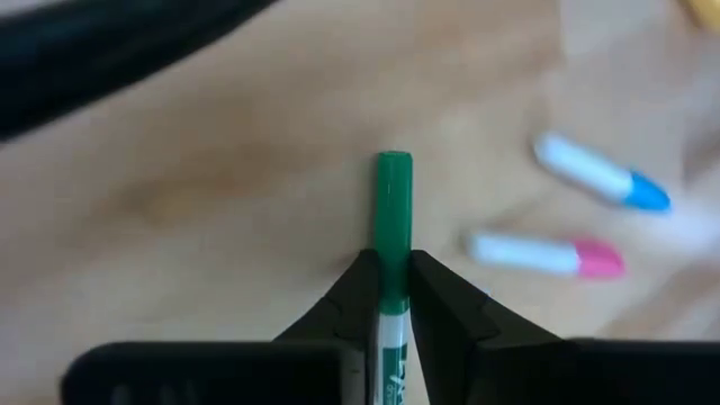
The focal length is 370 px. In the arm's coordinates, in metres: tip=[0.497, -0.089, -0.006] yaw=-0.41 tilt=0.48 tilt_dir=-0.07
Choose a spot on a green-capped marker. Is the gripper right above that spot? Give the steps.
Green-capped marker: at (393, 214)
Spot straight below the gripper: (393, 267)
Error right in the picture ~ -0.004 m
Error up in the picture ~ 0.018 m
Picture right, in the arm's axes = (cos(yaw), sin(yaw)) = (cos(-0.41), sin(-0.41)) = (0.917, -0.399)
Picture up, in the arm's axes = (-sin(yaw), cos(yaw)) = (0.399, 0.917)
Move = error right * picture right + error up * picture up = -0.004 * (0.917, -0.399) + 0.018 * (0.399, 0.917) = (0.004, 0.018) m
New position = tip + move = (0.497, -0.089) + (0.004, 0.018) = (0.501, -0.071) m
Length of the move = sqrt(0.004**2 + 0.018**2) = 0.018 m
Lined up (within 0.02 m)? 0.018 < 0.02, so yes
